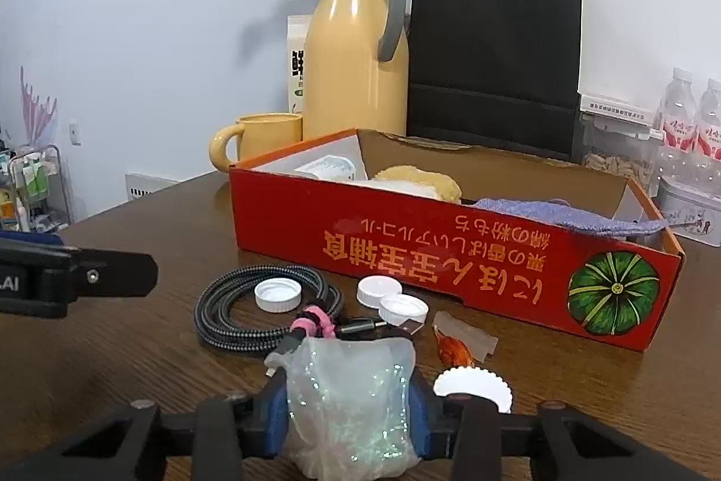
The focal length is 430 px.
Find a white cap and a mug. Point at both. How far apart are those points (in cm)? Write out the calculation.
White cap: pixel (278, 295), depth ≈ 27.1 cm
Mug: pixel (261, 133), depth ≈ 54.0 cm
Offset in the image plane ≈ 21.2 cm
Depth offset = 54.0 - 27.1 = 26.9 cm
Distance = sqrt(offset in the image plane^2 + depth offset^2) = sqrt(21.2^2 + 26.9^2) = 34.2 cm
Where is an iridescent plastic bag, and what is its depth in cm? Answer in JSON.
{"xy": [348, 436], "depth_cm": 12.3}
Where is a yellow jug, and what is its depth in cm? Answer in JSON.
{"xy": [355, 65], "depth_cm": 47.2}
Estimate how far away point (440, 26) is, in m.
0.53
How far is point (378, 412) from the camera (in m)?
0.12
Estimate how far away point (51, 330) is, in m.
0.24
